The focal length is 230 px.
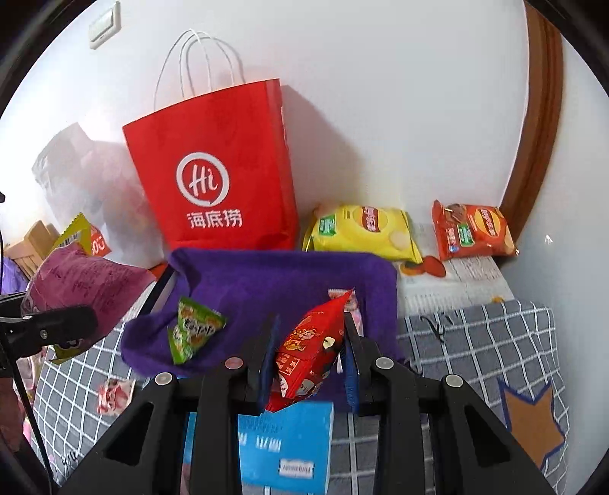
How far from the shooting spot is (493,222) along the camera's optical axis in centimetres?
34.6

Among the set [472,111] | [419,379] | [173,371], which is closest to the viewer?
[419,379]

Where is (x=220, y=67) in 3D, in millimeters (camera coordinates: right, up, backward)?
(-133, 289, -248)

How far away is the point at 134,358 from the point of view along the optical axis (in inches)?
8.41

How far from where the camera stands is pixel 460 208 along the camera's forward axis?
14.76 inches

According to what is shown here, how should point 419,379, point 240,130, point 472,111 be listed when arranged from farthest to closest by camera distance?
point 472,111
point 240,130
point 419,379

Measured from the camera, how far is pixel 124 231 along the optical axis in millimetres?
311

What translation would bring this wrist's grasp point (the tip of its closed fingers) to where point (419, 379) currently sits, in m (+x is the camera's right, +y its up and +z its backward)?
(0.038, -0.006, 0.060)

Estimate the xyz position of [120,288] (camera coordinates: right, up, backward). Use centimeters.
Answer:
(-11.3, -1.7, -10.6)

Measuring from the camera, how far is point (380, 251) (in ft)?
1.13

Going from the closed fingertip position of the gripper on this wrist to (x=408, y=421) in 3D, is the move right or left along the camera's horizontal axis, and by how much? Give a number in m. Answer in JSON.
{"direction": "right", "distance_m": 0.027}

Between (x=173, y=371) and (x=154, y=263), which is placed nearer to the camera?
(x=173, y=371)

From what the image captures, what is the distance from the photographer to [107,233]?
29.0 centimetres

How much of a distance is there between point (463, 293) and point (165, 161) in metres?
0.48

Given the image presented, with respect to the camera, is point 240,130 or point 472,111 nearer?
point 240,130

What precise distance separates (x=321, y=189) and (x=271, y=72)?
0.727ft

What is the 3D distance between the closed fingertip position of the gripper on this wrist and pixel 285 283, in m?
0.21

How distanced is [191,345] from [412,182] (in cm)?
43.2

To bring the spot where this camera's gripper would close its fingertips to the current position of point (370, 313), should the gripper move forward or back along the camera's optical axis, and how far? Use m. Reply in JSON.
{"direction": "forward", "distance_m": 0.139}

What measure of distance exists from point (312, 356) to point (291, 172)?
34.9 centimetres

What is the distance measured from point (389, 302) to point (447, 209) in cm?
23.7

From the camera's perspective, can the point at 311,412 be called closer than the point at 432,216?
Yes

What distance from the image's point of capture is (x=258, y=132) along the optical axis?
0.773 feet

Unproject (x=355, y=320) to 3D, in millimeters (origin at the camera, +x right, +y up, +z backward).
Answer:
(53, -69, -257)

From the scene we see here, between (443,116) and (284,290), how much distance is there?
1.255ft

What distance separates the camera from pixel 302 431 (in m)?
0.15

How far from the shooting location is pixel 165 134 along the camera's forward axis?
9.18 inches
